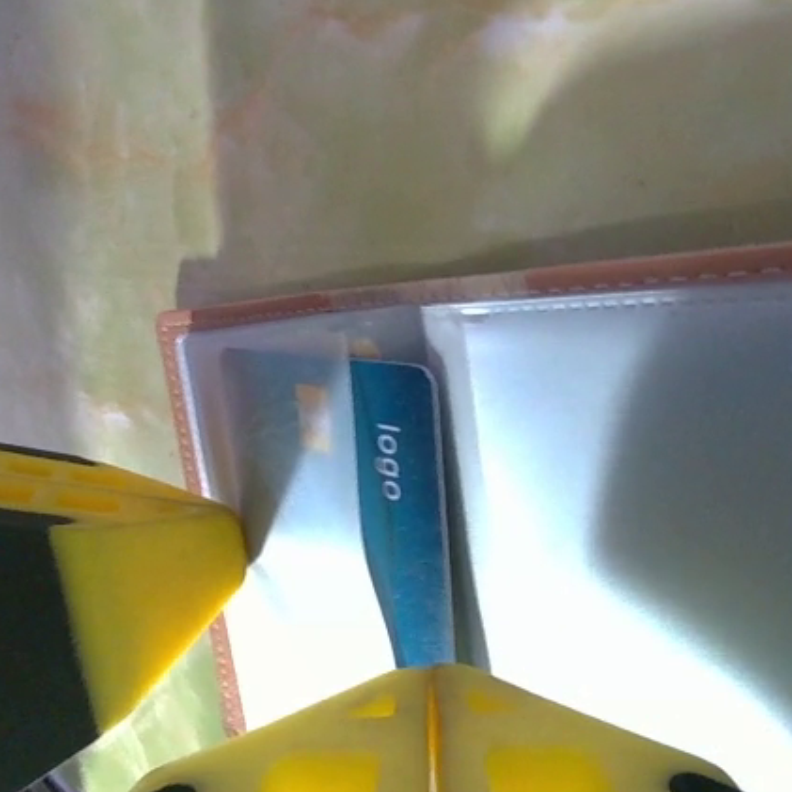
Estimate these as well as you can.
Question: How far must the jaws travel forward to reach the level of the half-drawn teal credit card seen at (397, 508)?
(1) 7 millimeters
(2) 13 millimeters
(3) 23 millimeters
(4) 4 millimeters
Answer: (3)

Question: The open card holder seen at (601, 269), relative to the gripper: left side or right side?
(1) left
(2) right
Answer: (2)

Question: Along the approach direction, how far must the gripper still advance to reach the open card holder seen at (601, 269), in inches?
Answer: 0.7 inches

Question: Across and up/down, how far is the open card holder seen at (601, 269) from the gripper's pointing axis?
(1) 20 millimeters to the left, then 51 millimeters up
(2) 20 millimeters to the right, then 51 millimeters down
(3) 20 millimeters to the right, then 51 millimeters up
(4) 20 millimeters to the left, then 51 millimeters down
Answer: (3)

